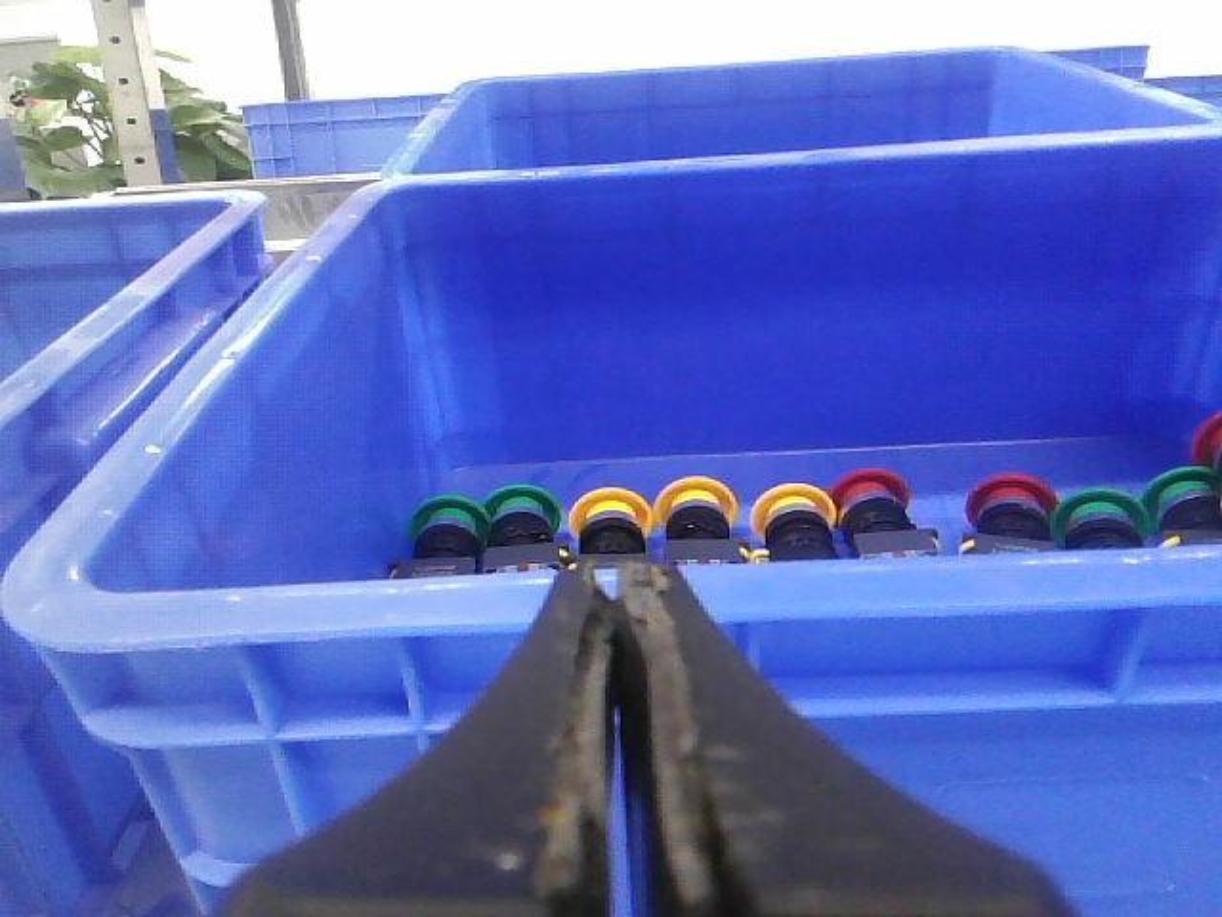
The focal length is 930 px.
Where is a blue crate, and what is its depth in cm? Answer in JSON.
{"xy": [340, 134], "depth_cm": 141.3}
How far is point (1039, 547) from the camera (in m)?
0.389
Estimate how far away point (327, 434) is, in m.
0.341
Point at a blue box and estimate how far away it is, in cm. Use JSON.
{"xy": [986, 96], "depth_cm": 72.6}
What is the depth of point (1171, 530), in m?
0.400
